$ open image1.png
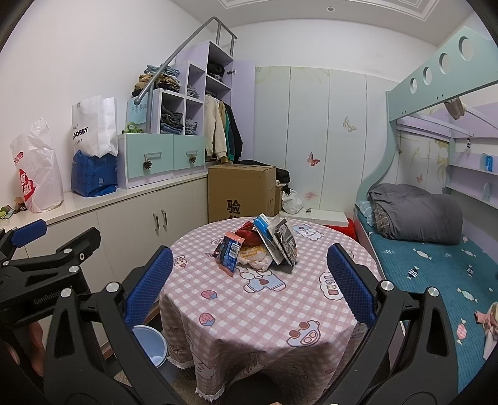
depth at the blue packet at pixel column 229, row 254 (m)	0.4
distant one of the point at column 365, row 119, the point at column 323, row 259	point at column 365, row 119
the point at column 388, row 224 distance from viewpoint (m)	1.1
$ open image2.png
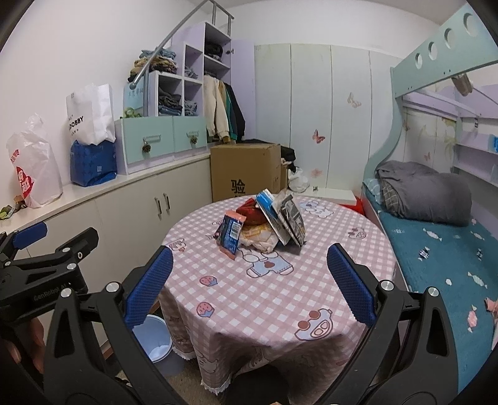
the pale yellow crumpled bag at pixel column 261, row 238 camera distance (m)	0.4
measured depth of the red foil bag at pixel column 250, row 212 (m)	0.4
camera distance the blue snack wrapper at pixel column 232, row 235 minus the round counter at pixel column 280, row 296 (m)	0.1
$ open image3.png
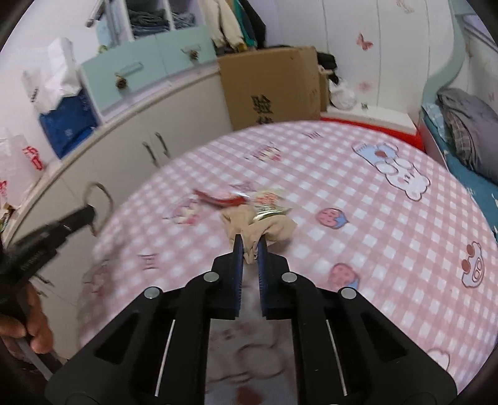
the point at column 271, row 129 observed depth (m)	0.3
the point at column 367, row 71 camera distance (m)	1.0
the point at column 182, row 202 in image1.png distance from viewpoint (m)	1.2
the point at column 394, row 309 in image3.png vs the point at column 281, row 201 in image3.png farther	point at column 281, row 201 in image3.png
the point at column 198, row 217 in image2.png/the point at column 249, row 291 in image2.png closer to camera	point at column 249, row 291 in image2.png
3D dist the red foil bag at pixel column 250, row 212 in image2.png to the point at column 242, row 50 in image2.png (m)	1.9
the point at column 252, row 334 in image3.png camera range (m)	0.1
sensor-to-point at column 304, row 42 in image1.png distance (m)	1.5
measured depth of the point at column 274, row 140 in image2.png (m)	1.9
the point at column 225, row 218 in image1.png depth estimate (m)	1.4
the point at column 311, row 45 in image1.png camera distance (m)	1.5
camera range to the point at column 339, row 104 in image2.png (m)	1.5
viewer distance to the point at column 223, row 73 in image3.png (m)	0.9
